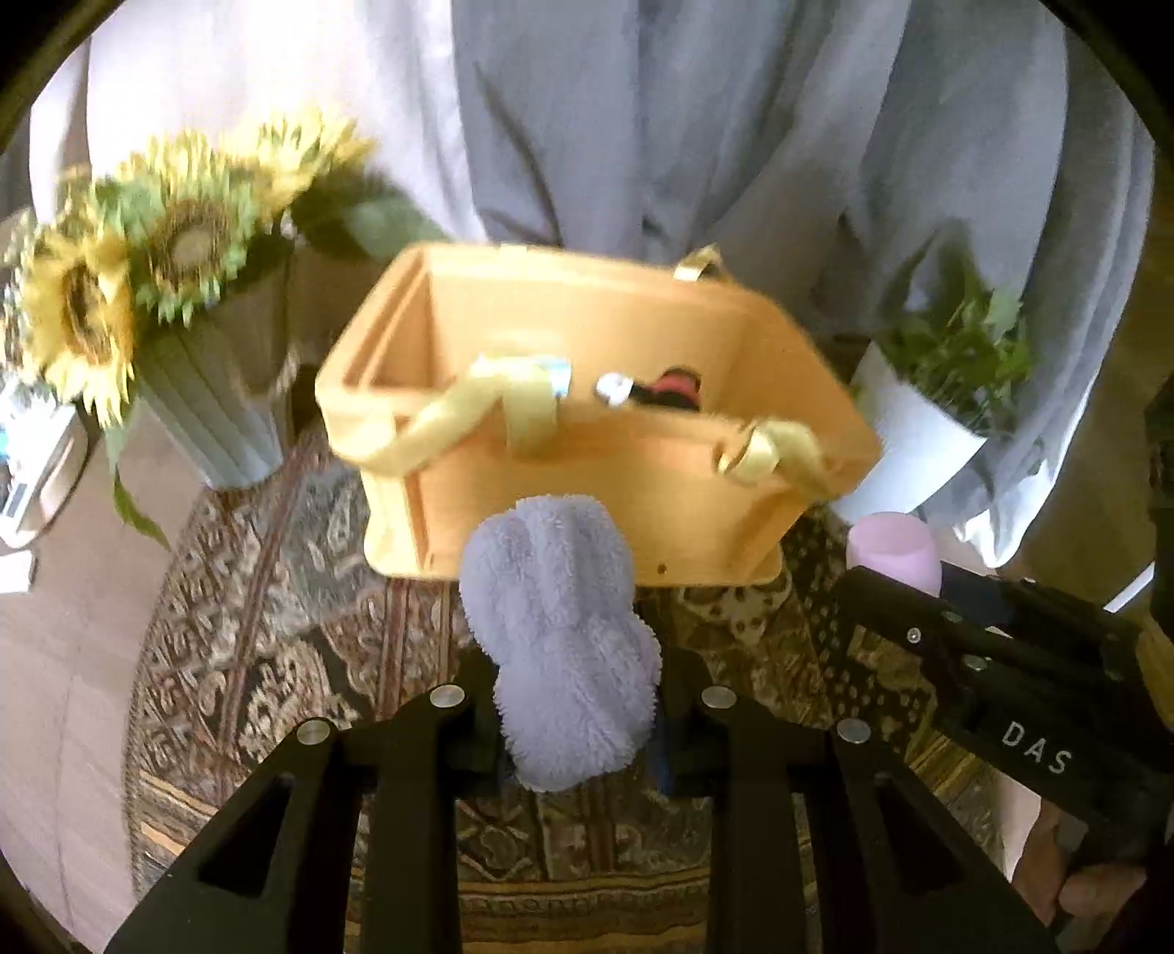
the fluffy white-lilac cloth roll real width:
0.031 metres
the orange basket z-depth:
0.185 metres
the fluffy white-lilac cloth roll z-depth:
0.078 metres
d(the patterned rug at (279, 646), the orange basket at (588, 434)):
0.226 metres
